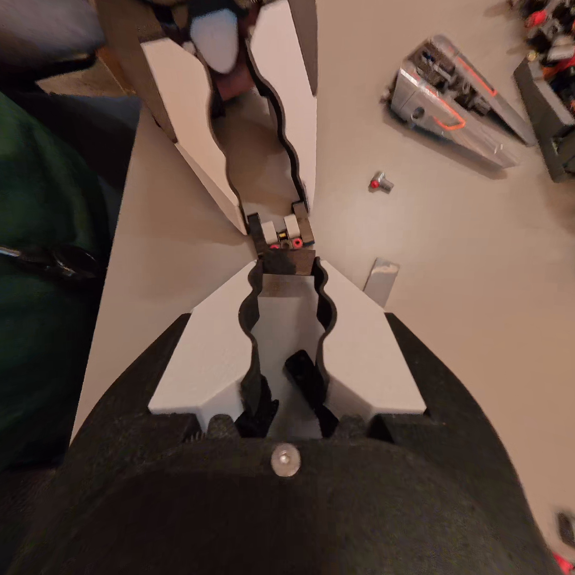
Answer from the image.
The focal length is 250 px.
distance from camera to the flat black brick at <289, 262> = 15 centimetres
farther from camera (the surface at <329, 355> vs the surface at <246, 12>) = The surface at <246, 12>
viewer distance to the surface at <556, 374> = 15 centimetres
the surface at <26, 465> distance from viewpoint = 21 centimetres
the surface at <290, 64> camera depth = 13 centimetres
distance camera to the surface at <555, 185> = 17 centimetres
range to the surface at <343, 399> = 7 centimetres
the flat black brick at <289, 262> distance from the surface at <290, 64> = 10 centimetres
